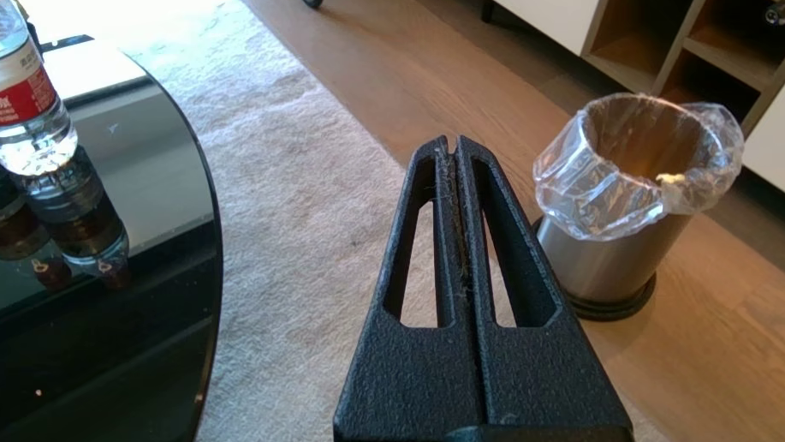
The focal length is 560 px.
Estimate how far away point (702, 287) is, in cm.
96.8
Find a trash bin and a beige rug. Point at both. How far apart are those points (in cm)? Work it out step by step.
Trash bin: at (621, 191), depth ~ 69.2 cm
Beige rug: at (306, 174), depth ~ 109.2 cm
Difference in the image plane ~ 46.1 cm
Depth difference = 109.2 - 69.2 = 40.0 cm
Total distance = sqrt(difference in the image plane**2 + depth difference**2) = sqrt(46.1**2 + 40.0**2) = 61.0 cm
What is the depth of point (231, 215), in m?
1.016
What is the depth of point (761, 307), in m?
0.944
